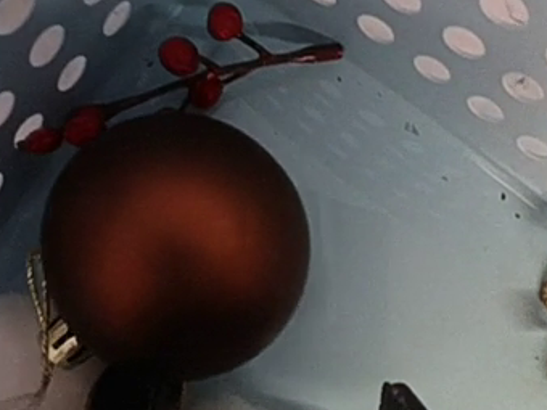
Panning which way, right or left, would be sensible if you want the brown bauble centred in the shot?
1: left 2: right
1
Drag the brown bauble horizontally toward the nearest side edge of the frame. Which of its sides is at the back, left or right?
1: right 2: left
1
